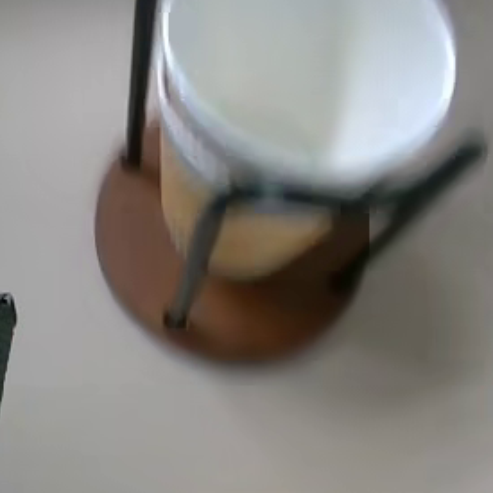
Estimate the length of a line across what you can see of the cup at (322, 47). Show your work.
Actual size ≈ 7.6 cm
Edges: (160, 102), (444, 7)
Apparent size = √((444 - 160)² + (102 - 7)²) = 299 px
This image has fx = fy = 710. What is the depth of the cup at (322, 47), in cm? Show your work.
Distance from the camera = focal length × actual size / apparent size = 710 × 7.6 / 299 = 18.0 cm
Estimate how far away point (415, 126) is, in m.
0.18
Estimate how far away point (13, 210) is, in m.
0.27
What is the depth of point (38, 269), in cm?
26.7
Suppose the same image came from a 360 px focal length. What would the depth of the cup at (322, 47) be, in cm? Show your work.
Distance from the camera = focal length × actual size / apparent size = 360 × 7.6 / 299 = 9.2 cm
